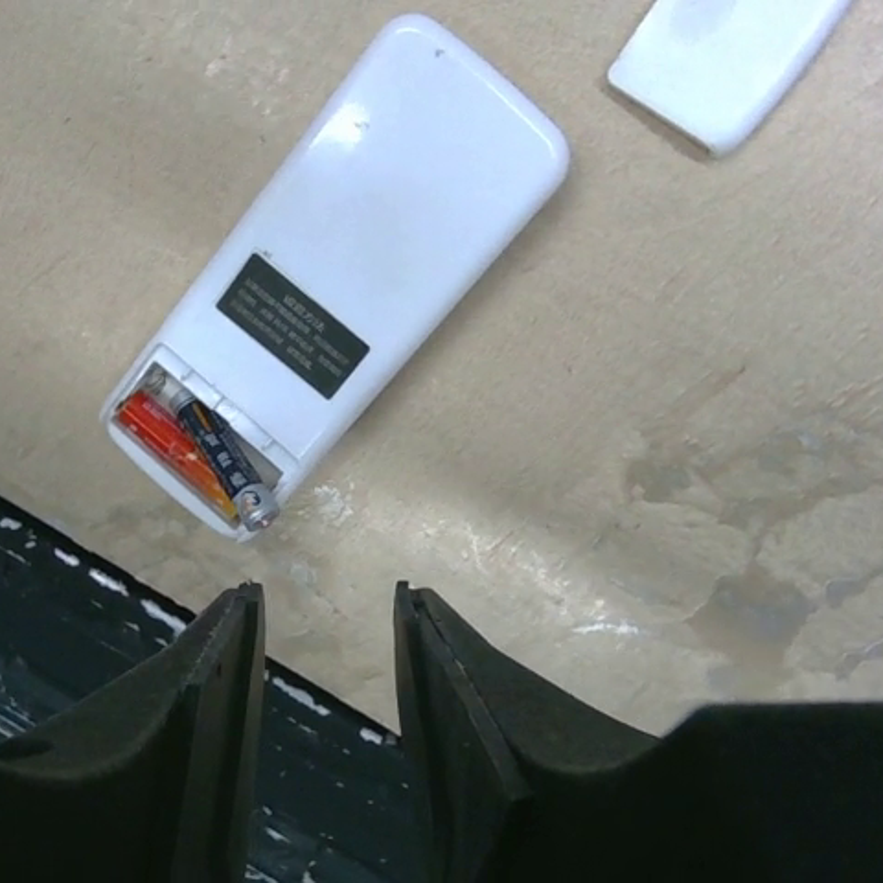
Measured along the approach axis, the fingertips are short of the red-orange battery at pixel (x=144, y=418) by 7 centimetres.
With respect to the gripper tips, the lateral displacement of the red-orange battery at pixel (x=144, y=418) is 5 centimetres to the left.
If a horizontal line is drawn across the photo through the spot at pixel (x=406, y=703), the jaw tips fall above it.
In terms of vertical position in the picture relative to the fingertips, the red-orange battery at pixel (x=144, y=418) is further up.
